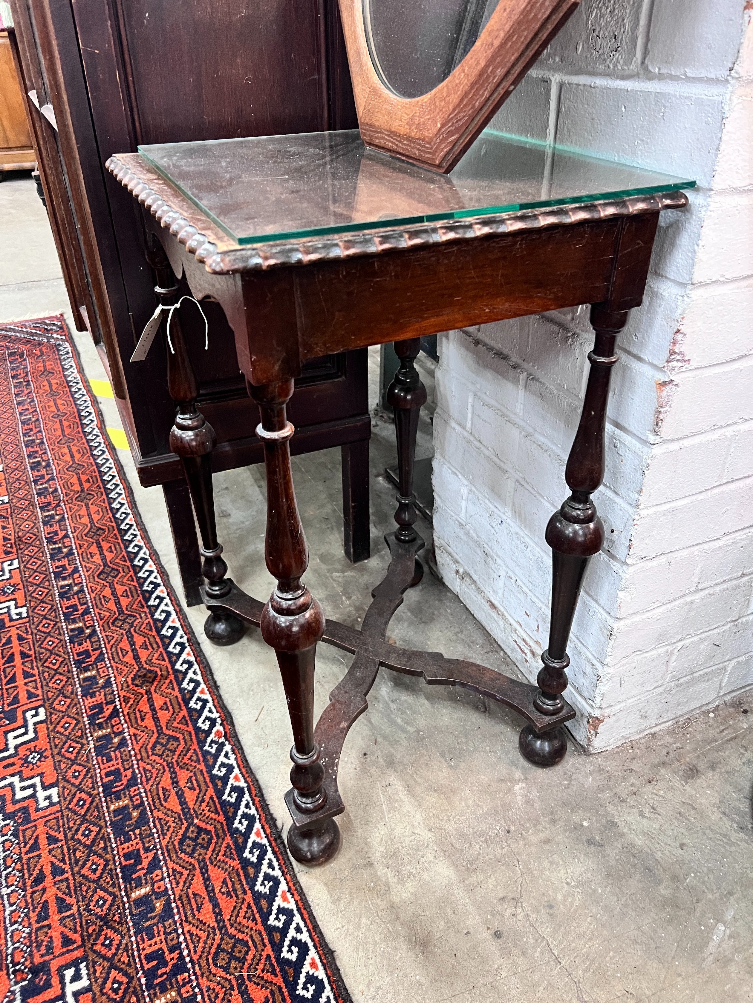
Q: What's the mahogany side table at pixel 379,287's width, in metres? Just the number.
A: 0.454
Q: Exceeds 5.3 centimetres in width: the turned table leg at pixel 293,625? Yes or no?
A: Yes.
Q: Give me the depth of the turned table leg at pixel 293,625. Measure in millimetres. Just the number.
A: 1103
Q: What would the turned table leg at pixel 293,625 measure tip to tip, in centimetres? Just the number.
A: 53.0
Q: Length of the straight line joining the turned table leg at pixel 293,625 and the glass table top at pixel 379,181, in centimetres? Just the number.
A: 48.8
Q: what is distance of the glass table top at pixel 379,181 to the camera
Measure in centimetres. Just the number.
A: 107.2
